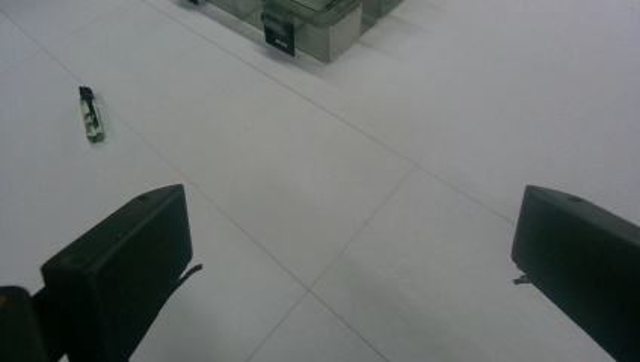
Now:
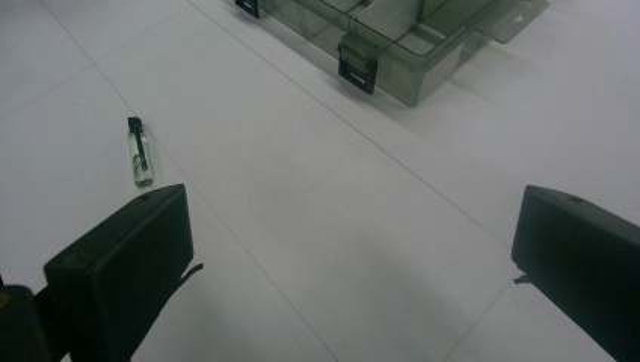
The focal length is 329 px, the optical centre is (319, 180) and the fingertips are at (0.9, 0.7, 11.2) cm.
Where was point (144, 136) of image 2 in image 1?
[95, 103]
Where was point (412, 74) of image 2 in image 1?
[320, 30]
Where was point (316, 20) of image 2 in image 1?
[246, 2]
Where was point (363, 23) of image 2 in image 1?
out of view
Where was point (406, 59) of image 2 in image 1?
[313, 17]
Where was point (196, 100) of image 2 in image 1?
[143, 72]
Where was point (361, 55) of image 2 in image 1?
[278, 19]
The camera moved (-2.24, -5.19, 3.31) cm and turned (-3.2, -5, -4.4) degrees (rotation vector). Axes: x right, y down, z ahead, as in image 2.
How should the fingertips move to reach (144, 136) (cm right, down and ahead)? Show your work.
Same point in image 1: (95, 103)
Lens distortion: small
With the camera's turn undone = (95, 103) rotated by (3.2, 5, 4.4) degrees = (139, 73)
Shift in y = 73 - 136 = -63 px
Pixels from centre = 73 - 180 = -107 px
Depth = (focal length * move down - pixels from centre * move ahead) / shift = (329 * (-5.19) - (-107) * 3.31) / (-63) = (-1707.51 - (-354.17)) / (-63) = -1353.34 / (-63) = 21.5 cm
Right of the camera = (x - centre x) * depth / focal length = (144 - 319) * 21.5 / 329 = -11.4 cm
Down from the camera = (y - centre y) * depth / focal length = (136 - 180) * 21.5 / 329 = -2.9 cm
Offset = (right, down, depth) - fingertips = (-11.4, -2.9, 21.5) - (0.9, 0.7, 11.2) = (-12.3, -3.6, 10.3) cm
If I closed now, would that point be between the fingertips? no
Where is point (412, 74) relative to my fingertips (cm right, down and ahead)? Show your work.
Same point in image 1: (320, 30)
Lens distortion: small
With the camera's turn undone = (320, 30) rotated by (3.2, 5, 4.4) degrees = (362, 8)
Shift in y = 8 - 74 = -66 px
Pixels from centre = 8 - 180 = -172 px
Depth = (focal length * move down - pixels from centre * move ahead) / shift = (329 * (-5.19) - (-172) * 3.31) / (-66) = (-1707.51 - (-569.32)) / (-66) = -1138.19 / (-66) = 17.2 cm
Right of the camera = (x - centre x) * depth / focal length = (412 - 319) * 17.2 / 329 = 4.9 cm
Down from the camera = (y - centre y) * depth / focal length = (74 - 180) * 17.2 / 329 = -5.5 cm
Offset = (right, down, depth) - fingertips = (4.9, -5.5, 17.2) - (0.9, 0.7, 11.2) = (4.0, -6.2, 6.0) cm
If I closed now, would that point be between the fingertips? no
